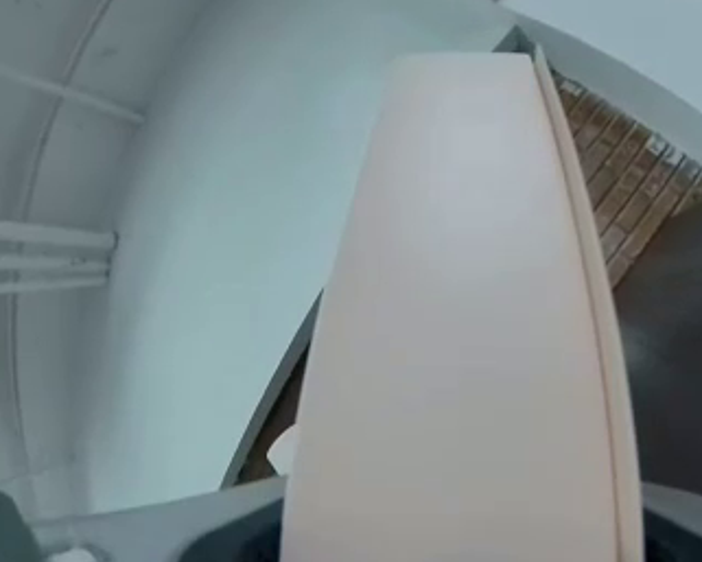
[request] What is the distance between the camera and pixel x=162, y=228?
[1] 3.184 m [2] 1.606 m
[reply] [2] 1.606 m
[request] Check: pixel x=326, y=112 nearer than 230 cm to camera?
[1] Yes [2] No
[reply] [1] Yes
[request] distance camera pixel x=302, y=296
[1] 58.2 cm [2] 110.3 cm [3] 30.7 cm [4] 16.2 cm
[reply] [2] 110.3 cm
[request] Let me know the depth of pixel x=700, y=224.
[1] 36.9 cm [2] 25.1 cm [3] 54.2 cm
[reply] [1] 36.9 cm
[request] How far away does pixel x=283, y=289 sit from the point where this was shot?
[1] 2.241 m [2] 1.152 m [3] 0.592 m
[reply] [2] 1.152 m
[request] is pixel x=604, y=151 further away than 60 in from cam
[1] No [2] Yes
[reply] [1] No
